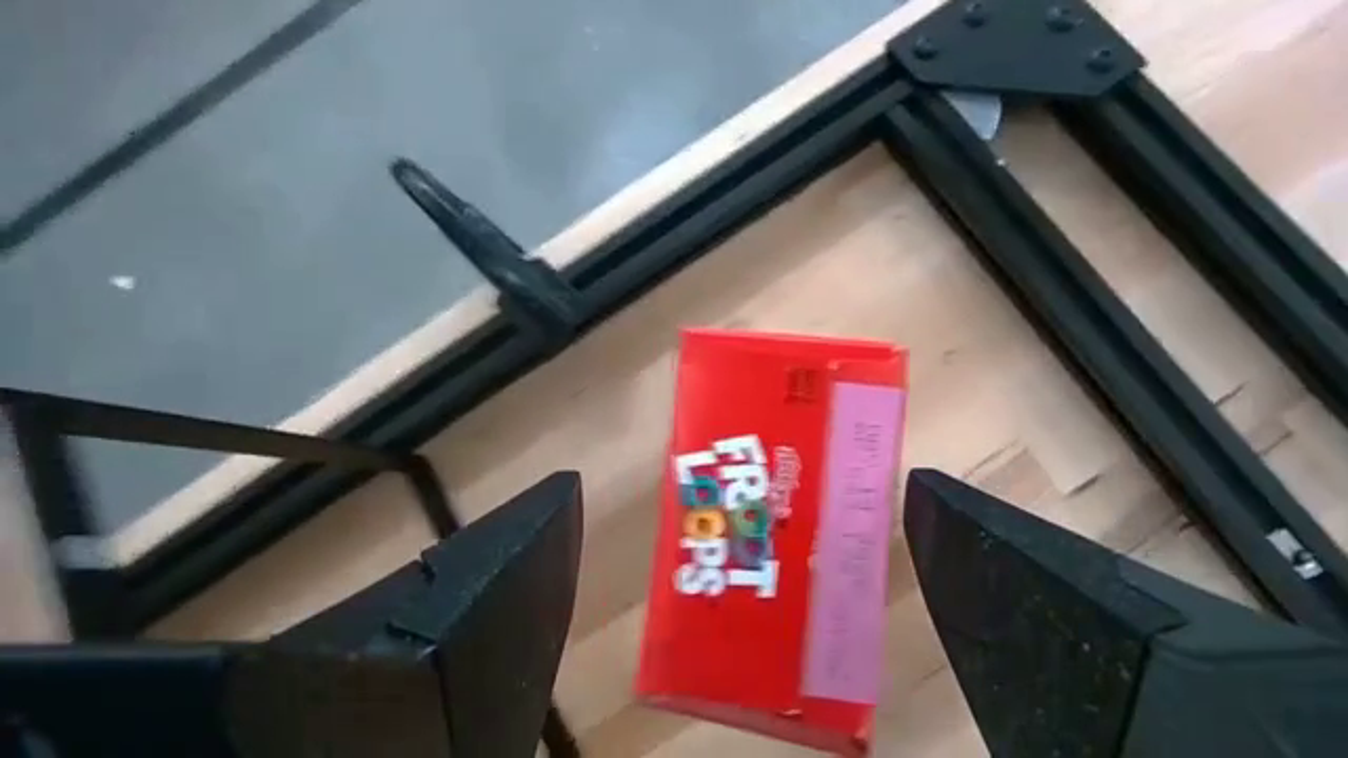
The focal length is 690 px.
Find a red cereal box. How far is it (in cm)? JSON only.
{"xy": [765, 617], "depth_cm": 12.0}
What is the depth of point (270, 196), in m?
1.25
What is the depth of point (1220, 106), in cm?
23.2
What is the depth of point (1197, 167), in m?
0.22
